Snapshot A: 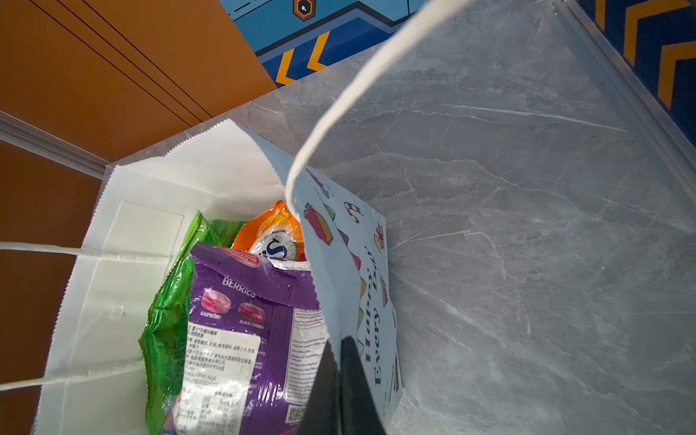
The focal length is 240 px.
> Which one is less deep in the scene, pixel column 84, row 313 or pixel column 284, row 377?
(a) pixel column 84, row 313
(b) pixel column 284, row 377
(b)
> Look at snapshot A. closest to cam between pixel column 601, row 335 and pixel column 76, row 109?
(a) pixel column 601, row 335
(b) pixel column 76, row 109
(a)
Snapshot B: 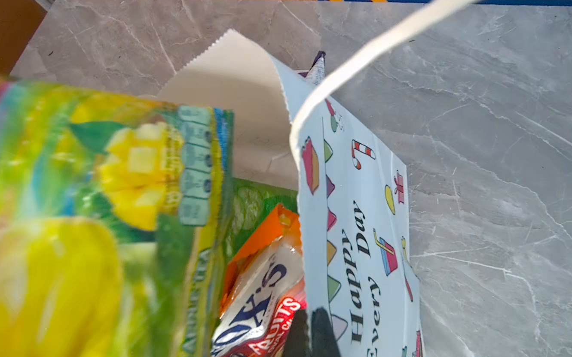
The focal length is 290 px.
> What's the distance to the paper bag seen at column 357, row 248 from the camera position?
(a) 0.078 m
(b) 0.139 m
(b)
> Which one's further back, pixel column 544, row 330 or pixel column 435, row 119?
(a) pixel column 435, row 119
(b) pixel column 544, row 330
(a)
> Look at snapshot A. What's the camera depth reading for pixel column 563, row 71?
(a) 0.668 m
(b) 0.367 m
(b)
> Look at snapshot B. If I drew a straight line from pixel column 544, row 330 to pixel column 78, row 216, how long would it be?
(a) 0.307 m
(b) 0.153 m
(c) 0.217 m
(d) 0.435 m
(d)
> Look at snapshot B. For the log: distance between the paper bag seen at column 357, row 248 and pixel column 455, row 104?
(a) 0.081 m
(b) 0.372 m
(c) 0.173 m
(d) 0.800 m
(b)
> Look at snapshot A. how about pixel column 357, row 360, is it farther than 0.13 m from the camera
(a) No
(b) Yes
(a)
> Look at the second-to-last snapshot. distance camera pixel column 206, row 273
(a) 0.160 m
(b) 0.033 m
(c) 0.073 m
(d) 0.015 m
(a)
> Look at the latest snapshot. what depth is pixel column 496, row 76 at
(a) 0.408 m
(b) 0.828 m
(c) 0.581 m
(a)
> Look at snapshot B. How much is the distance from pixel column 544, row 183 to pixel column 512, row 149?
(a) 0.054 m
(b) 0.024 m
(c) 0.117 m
(a)
